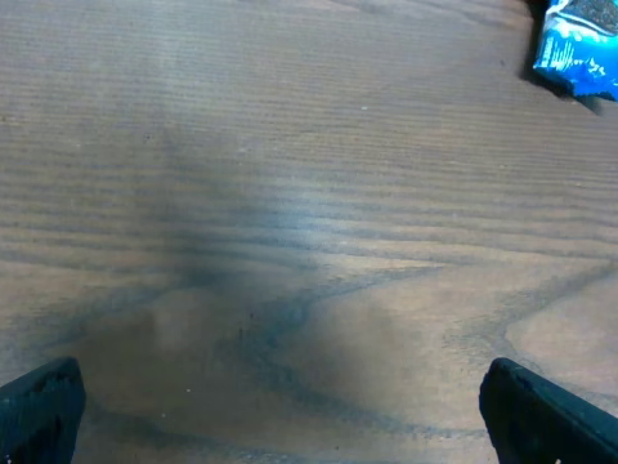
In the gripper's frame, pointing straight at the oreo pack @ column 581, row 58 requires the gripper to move up.
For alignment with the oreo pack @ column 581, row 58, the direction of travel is right.
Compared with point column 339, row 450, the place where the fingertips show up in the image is higher.
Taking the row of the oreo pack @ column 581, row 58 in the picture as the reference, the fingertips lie below it.
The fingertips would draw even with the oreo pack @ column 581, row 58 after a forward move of 217 mm.
